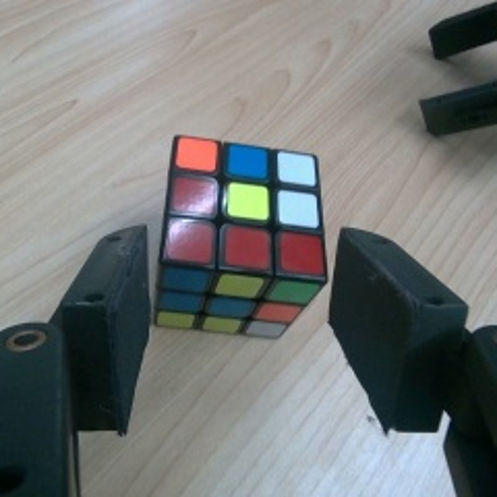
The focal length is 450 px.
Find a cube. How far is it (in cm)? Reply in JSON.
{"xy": [241, 241], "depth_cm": 15.0}
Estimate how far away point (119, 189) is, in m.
0.222
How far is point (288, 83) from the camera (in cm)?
27.8
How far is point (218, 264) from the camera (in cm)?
14.4
